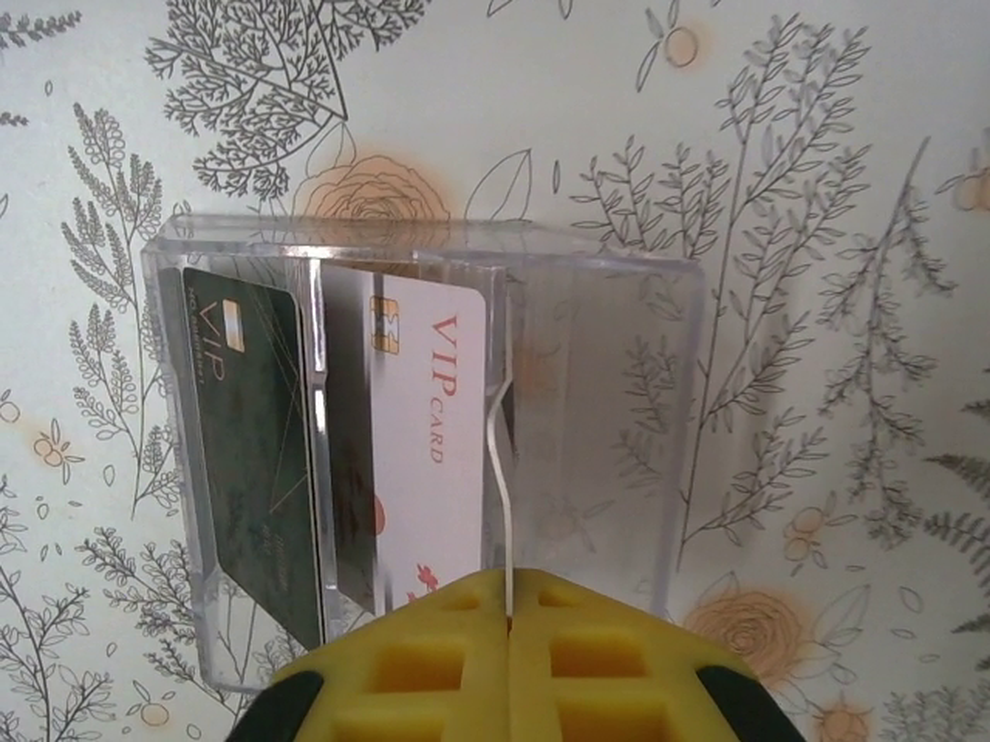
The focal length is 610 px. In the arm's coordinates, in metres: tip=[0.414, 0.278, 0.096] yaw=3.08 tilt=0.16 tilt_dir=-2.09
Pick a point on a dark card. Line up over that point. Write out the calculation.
Dark card: at (256, 449)
Spot straight below the gripper: (494, 504)
Error right in the image ≈ -0.056 m
Error up in the image ≈ 0.002 m
Image right, in the arm's axes = (cos(yaw), sin(yaw)) = (cos(3.08), sin(3.08)) = (-0.998, 0.062)
Image up, in the arm's axes = (-sin(yaw), cos(yaw)) = (-0.062, -0.998)
Move = error right · image right + error up · image up = -0.056 · (-0.998, 0.062) + 0.002 · (-0.062, -0.998) = (0.056, -0.005) m
Goal = tip + move = (0.414, 0.278) + (0.056, -0.005) = (0.470, 0.273) m
Length of the move = √(0.056² + (-0.005)²) = 0.056 m
Lined up to begin with (within 0.02 m)? 0.056 ≥ 0.02, so no
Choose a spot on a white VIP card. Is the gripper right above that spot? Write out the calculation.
White VIP card: at (441, 419)
Spot straight below the gripper: (494, 504)
Error right in the image ≈ -0.010 m
Error up in the image ≈ 0.016 m
Image right, in the arm's axes = (cos(yaw), sin(yaw)) = (cos(3.08), sin(3.08)) = (-0.998, 0.062)
Image up, in the arm's axes = (-sin(yaw), cos(yaw)) = (-0.062, -0.998)
Move = error right · image right + error up · image up = -0.010 · (-0.998, 0.062) + 0.016 · (-0.062, -0.998) = (0.009, -0.017) m
Goal = tip + move = (0.414, 0.278) + (0.009, -0.017) = (0.423, 0.261) m
Length of the move = √(0.009² + (-0.017)²) = 0.019 m
Lined up (within 0.02 m)? 0.019 < 0.02, so yes
